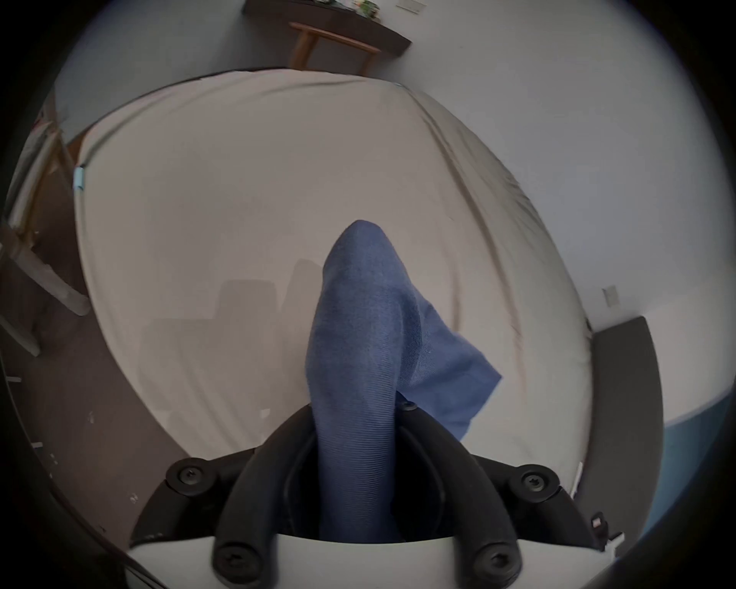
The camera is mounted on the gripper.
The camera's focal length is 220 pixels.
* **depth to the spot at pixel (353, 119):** 34.8 cm
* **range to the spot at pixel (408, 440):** 6.6 cm
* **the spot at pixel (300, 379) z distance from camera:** 16.4 cm
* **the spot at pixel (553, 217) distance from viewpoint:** 91.1 cm
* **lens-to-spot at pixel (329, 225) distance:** 22.9 cm
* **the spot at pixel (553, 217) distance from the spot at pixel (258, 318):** 145.6 cm
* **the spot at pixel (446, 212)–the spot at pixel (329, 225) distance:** 23.7 cm
